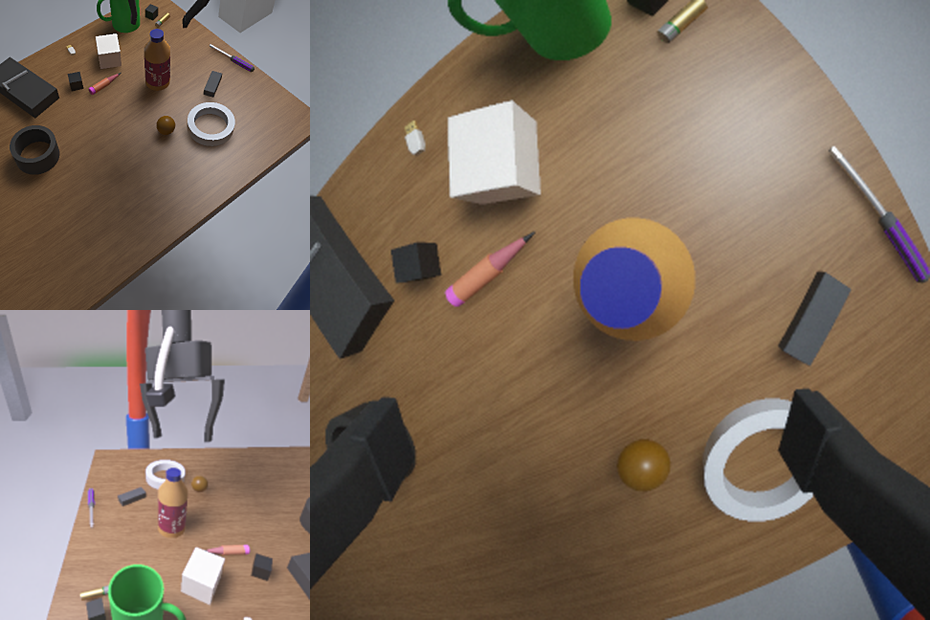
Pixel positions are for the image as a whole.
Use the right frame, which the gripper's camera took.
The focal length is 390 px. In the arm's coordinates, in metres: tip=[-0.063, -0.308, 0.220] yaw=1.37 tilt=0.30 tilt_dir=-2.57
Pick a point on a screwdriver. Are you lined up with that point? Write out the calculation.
Screwdriver: at (887, 224)
Spot straight below the gripper: (650, 310)
Offset right in the image ≈ 0.190 m
Offset up in the image ≈ 0.069 m
Image right, in the arm's axes = (cos(yaw), sin(yaw)) = (cos(1.37), sin(1.37)) = (0.199, 0.980)
Image up, in the arm's axes = (-sin(yaw), cos(yaw)) = (-0.980, 0.199)
Move = offset right × image right + offset up × image up = 0.190 × (0.199, 0.980) + 0.069 × (-0.980, 0.199) = (-0.030, 0.200) m
Target = tip + move = (-0.063, -0.308) + (-0.030, 0.200) = (-0.093, -0.108) m
Distance to move = √((-0.030)² + 0.200²) = 0.202 m
Lined up (within 0.02 m)? 0.202 ≥ 0.02, so no
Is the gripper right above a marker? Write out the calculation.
Marker: at (484, 273)
Spot straight below the gripper: (650, 310)
Offset right in the image ≈ -0.128 m
Offset up in the image ≈ 0.033 m
Image right, in the arm's axes = (cos(yaw), sin(yaw)) = (cos(1.37), sin(1.37)) = (0.199, 0.980)
Image up, in the arm's axes = (-sin(yaw), cos(yaw)) = (-0.980, 0.199)
Move = offset right × image right + offset up × image up = -0.128 × (0.199, 0.980) + 0.033 × (-0.980, 0.199) = (-0.058, -0.119) m
Target = tip + move = (-0.063, -0.308) + (-0.058, -0.119) = (-0.121, -0.427) m
Distance to move = √((-0.058)² + (-0.119)²) = 0.132 m
Lined up (within 0.02 m)? 0.132 ≥ 0.02, so no
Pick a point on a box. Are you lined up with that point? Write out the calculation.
Box: at (493, 154)
Spot straight below the gripper: (650, 310)
Offset right in the image ≈ -0.101 m
Offset up in the image ≈ 0.117 m
Image right, in the arm's axes = (cos(yaw), sin(yaw)) = (cos(1.37), sin(1.37)) = (0.199, 0.980)
Image up, in the arm's axes = (-sin(yaw), cos(yaw)) = (-0.980, 0.199)
Move = offset right × image right + offset up × image up = -0.101 × (0.199, 0.980) + 0.117 × (-0.980, 0.199) = (-0.135, -0.076) m
Target = tip + move = (-0.063, -0.308) + (-0.135, -0.076) = (-0.198, -0.384) m
Distance to move = √((-0.135)² + (-0.076)²) = 0.155 m
Lined up (within 0.02 m)? 0.155 ≥ 0.02, so no
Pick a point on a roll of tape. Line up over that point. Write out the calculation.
Roll of tape: at (722, 445)
Spot straight below the gripper: (650, 310)
Offset right in the image ≈ 0.059 m
Offset up in the image ≈ -0.099 m
Image right, in the arm's axes = (cos(yaw), sin(yaw)) = (cos(1.37), sin(1.37)) = (0.199, 0.980)
Image up, in the arm's axes = (-sin(yaw), cos(yaw)) = (-0.980, 0.199)
Move = offset right × image right + offset up × image up = 0.059 × (0.199, 0.980) + (-0.099) × (-0.980, 0.199) = (0.109, 0.038) m
Target = tip + move = (-0.063, -0.308) + (0.109, 0.038) = (0.046, -0.270) m
Distance to move = √(0.109² + 0.038²) = 0.115 m
Already lined up (within 0.02 m)? 0.115 ≥ 0.02, so no
